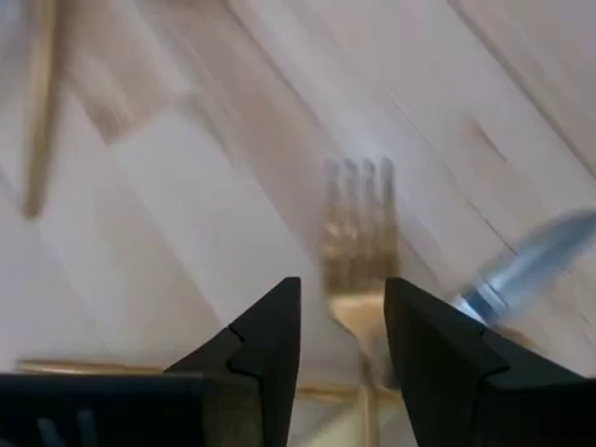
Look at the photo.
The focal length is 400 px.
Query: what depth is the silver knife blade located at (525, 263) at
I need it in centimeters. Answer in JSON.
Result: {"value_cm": 15.4}
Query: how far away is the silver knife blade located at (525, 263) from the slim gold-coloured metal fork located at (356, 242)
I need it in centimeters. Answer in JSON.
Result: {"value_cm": 6.6}
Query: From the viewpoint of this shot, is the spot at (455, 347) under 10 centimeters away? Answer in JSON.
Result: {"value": true}
